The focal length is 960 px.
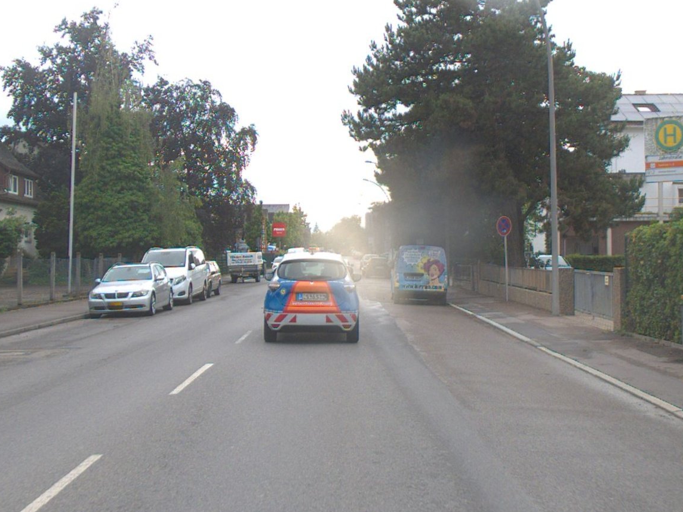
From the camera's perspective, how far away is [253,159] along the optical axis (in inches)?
2652

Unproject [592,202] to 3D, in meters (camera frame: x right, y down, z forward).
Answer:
(8.65, -1.75, 33.26)

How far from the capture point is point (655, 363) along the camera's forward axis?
1357 centimetres

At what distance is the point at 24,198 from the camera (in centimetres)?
5543

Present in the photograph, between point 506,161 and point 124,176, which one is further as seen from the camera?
point 124,176

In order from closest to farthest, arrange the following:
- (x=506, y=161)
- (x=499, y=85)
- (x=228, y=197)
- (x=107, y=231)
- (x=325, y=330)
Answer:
(x=325, y=330) → (x=499, y=85) → (x=506, y=161) → (x=107, y=231) → (x=228, y=197)

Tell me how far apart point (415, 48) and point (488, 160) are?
460 centimetres

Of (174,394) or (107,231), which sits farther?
(107,231)

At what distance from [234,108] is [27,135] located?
14590 millimetres

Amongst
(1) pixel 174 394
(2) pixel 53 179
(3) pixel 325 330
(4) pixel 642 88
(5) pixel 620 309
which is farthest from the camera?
(4) pixel 642 88

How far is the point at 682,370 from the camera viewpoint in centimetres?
1262

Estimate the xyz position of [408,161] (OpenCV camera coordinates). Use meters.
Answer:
(2.39, -3.23, 34.49)

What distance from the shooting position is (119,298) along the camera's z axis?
85.2 feet

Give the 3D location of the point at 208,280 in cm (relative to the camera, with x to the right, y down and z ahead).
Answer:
(-500, 89, 3627)

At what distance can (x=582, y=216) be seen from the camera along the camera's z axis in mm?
36966

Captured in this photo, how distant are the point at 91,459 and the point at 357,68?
3089 cm

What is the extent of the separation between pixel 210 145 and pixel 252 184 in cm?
445

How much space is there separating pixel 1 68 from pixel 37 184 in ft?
23.9

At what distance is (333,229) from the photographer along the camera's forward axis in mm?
16353

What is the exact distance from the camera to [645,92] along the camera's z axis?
71.4 metres

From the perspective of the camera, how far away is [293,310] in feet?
53.4

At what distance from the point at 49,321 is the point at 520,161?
761 inches

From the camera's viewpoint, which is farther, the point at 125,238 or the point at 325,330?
the point at 125,238
